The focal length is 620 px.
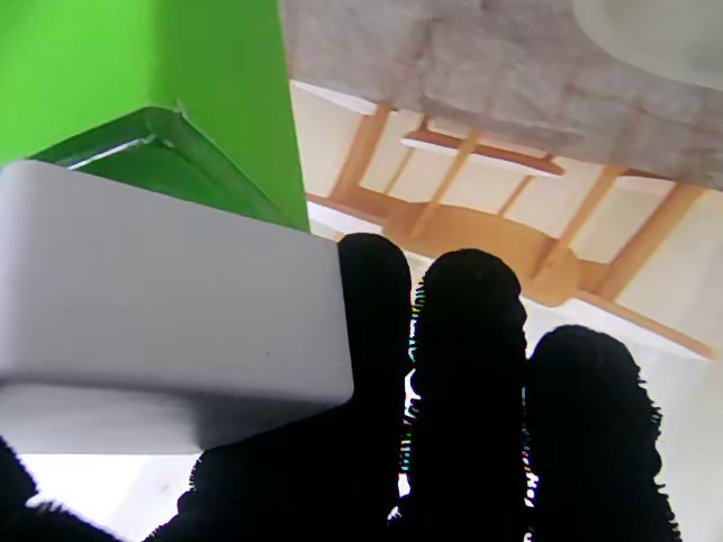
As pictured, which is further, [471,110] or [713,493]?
[471,110]

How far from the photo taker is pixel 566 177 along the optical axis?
1.666ft

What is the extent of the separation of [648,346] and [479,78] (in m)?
0.215

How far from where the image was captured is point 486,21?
37.3 centimetres

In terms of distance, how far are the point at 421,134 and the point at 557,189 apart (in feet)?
0.469

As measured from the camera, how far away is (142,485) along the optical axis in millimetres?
512

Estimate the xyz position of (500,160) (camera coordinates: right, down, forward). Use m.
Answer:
(0.116, -0.093, 0.541)

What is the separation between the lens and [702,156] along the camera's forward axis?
41.1 cm

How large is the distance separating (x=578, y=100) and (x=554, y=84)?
20 mm

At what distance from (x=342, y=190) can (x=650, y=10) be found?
38.0cm

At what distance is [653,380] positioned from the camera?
1.323 ft

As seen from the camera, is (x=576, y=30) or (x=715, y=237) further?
(x=715, y=237)

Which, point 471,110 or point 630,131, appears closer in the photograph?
point 630,131

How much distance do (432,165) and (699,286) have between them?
0.240 meters

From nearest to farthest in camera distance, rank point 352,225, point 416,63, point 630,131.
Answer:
point 630,131 < point 416,63 < point 352,225

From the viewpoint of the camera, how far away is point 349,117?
2.053 feet

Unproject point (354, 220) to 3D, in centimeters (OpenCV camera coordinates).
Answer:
(-0.8, -4.5, 57.3)

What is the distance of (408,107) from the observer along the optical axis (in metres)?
0.579

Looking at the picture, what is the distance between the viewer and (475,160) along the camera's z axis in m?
0.554

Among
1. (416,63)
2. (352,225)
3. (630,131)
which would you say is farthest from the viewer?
(352,225)

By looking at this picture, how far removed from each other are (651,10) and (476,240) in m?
0.280

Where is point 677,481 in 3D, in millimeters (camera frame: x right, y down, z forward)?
(184, 124, 370)

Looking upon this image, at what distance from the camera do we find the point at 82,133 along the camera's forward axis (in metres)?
0.096
